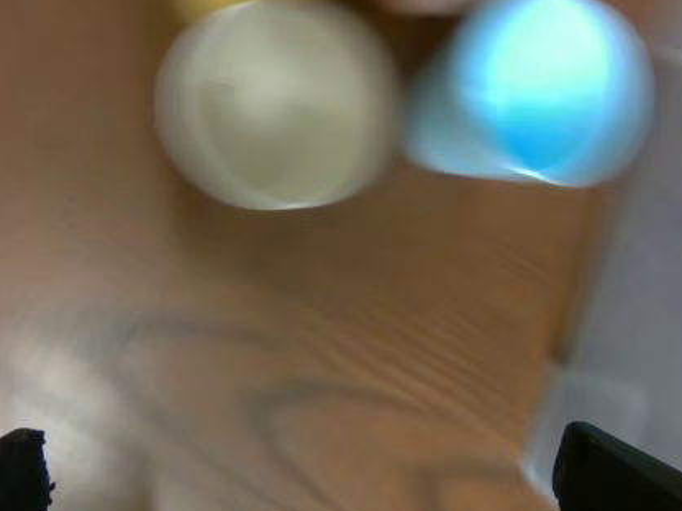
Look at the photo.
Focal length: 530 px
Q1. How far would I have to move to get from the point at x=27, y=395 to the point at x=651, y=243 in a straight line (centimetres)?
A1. About 37.3 centimetres.

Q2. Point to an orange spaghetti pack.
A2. Not visible.

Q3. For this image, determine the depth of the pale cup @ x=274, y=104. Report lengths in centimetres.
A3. About 27.5 centimetres.

